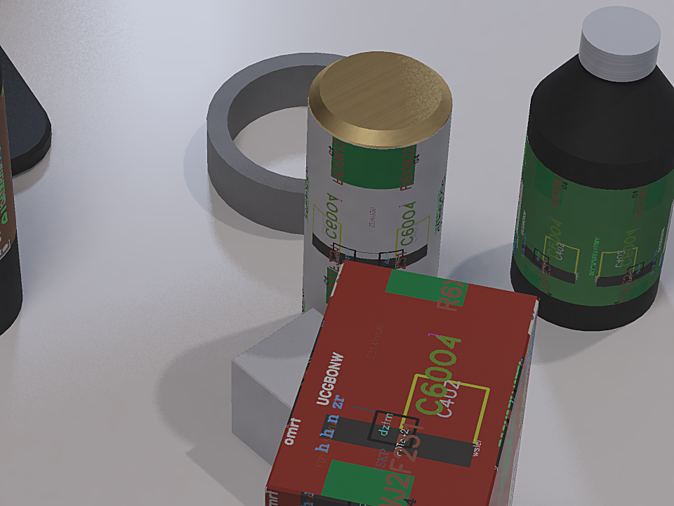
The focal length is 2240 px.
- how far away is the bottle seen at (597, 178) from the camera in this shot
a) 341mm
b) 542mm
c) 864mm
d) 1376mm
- c)
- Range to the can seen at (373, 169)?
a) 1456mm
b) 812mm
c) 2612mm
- b)
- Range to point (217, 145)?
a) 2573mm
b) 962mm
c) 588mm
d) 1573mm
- b)
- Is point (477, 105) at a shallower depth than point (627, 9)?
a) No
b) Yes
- a)
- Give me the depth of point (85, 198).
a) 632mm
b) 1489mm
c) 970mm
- c)
